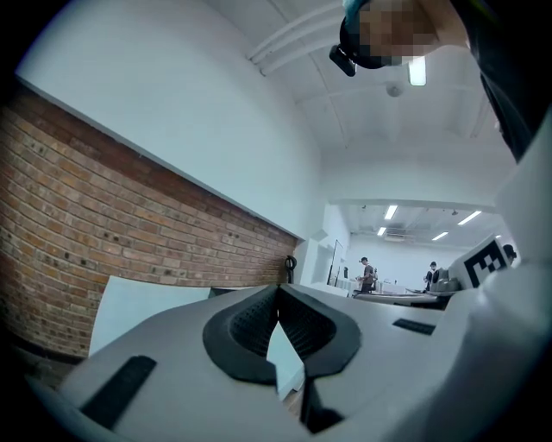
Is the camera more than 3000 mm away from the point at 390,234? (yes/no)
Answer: Yes.
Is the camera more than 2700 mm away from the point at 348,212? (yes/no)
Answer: Yes.
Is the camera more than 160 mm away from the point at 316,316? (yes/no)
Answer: No.
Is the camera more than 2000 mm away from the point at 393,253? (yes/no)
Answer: Yes.
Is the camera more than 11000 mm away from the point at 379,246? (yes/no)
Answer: No.
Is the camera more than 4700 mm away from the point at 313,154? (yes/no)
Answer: No.
